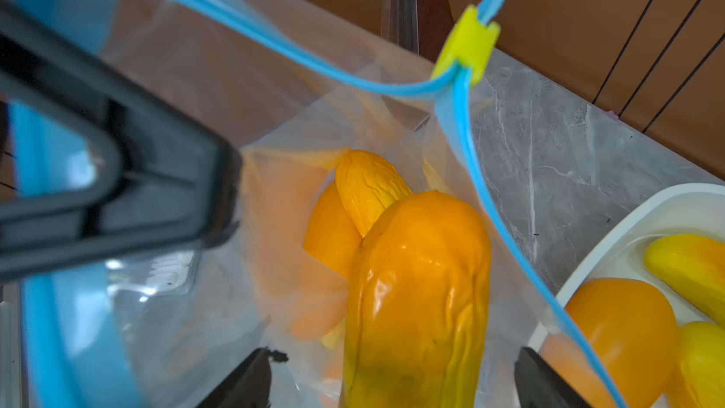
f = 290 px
fingertip distance (the mango @ (x=694, y=261)): 0.314 m
